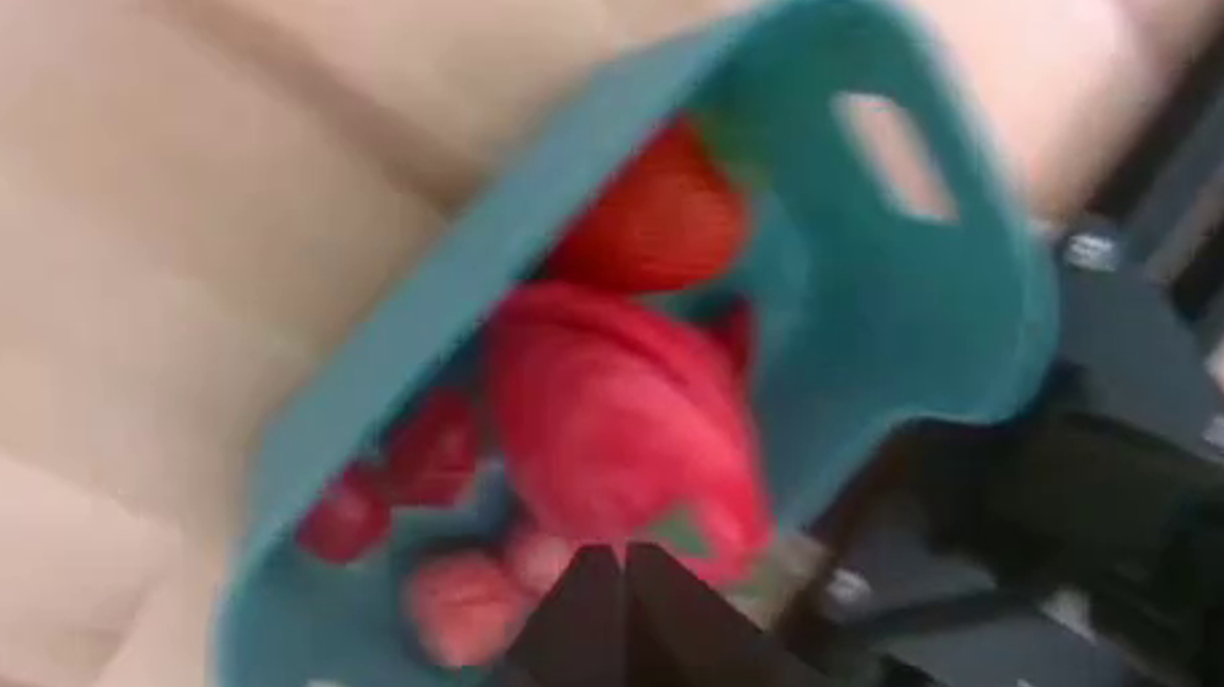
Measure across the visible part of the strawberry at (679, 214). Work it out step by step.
Real size ≈ 2.9 cm
Opposite edges: (606, 288), (720, 174)
Size in pixels = √((720 − 606)² + (288 − 174)²) = 161 px
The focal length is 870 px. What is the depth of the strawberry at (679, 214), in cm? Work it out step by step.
Distance = focal length × real size / size in pixels = 870 × 2.9 / 161 = 15.7 cm
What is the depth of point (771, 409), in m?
0.21
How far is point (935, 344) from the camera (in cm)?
18.6
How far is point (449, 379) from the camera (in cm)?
17.2
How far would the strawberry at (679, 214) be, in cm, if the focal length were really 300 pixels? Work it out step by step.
Distance = focal length × real size / size in pixels = 300 × 2.9 / 161 = 5.4 cm
